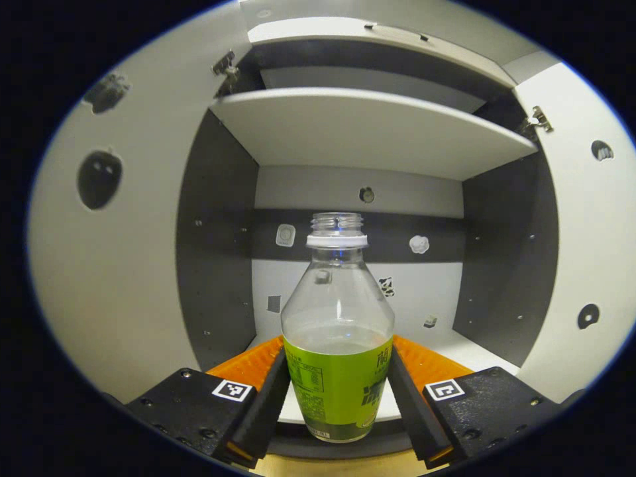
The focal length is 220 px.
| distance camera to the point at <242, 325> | 13.8 in. |
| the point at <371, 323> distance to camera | 3.6 in. |
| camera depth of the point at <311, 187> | 16.7 in. |
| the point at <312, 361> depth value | 3.3 in. |
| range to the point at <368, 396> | 3.3 in. |
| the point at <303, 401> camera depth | 3.6 in. |
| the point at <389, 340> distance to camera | 3.7 in. |
